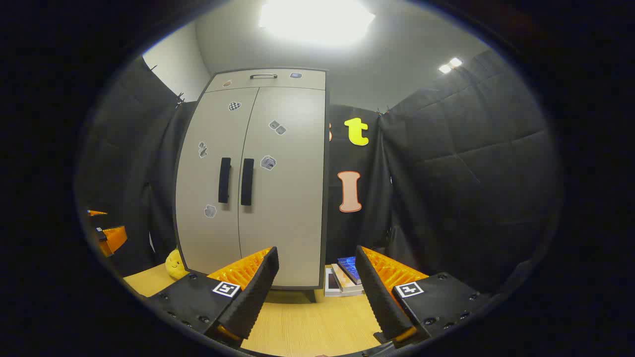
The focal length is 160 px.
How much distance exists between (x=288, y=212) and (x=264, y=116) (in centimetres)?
35.7

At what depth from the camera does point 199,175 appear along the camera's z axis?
0.403m

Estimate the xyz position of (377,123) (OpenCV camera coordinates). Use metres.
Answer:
(0.507, -0.577, 1.236)

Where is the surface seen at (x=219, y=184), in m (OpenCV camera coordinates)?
(-0.273, 0.006, 0.380)

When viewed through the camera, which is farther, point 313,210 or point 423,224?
point 423,224

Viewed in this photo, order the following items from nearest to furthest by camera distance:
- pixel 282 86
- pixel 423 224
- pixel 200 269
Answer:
pixel 200 269, pixel 282 86, pixel 423 224

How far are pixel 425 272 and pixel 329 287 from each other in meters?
0.641

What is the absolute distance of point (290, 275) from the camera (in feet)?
1.356

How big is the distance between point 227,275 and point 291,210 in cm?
36.1

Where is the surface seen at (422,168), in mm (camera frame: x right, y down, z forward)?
(603, -92, 782)

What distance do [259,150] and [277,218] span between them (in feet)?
0.762

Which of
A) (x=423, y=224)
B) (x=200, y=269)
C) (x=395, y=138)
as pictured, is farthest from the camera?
(x=395, y=138)

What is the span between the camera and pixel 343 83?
123.2 centimetres

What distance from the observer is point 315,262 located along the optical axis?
0.430 metres

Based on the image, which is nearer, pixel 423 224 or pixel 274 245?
pixel 274 245

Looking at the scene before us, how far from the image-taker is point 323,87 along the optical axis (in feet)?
1.689

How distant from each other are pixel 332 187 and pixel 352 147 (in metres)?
0.385

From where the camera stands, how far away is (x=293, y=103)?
0.484 m

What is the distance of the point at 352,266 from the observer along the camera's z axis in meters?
0.682

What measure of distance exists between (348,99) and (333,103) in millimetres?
171

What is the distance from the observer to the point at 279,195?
440mm

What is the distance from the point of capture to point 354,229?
1.074 metres

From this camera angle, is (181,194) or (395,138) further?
(395,138)
